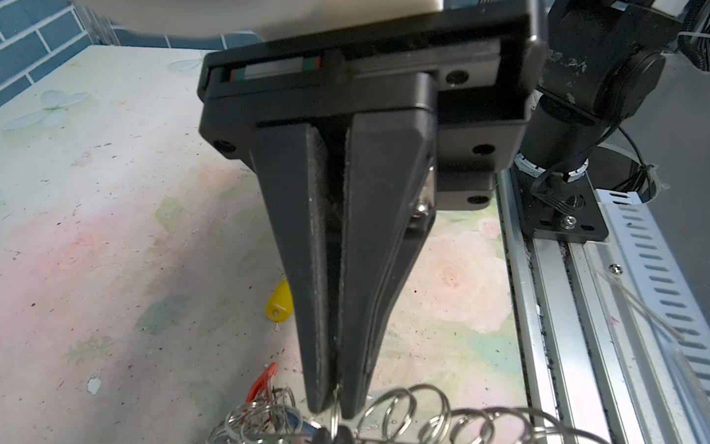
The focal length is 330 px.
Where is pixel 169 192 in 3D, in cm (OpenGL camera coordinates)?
(-20.9, 3.0, -35.9)

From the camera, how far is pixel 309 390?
0.274 feet

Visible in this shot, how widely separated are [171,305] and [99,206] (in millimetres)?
166

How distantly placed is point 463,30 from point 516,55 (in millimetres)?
14

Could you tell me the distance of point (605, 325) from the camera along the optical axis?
26.7 cm

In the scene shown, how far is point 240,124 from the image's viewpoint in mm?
89

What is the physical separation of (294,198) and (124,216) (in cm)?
33.9

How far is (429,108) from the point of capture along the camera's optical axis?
0.262 ft

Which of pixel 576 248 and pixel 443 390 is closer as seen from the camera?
pixel 443 390

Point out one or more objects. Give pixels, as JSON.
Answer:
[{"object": "keys", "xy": [279, 302]}]

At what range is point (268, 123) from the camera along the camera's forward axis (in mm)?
87

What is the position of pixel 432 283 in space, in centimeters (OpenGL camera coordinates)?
(6.4, -5.1, -28.7)

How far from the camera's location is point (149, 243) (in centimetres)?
31.0

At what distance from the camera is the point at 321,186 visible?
88mm

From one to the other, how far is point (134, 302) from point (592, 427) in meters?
0.353

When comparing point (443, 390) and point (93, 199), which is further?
point (93, 199)

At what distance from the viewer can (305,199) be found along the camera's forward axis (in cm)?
8.2

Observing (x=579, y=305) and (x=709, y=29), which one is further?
(x=709, y=29)
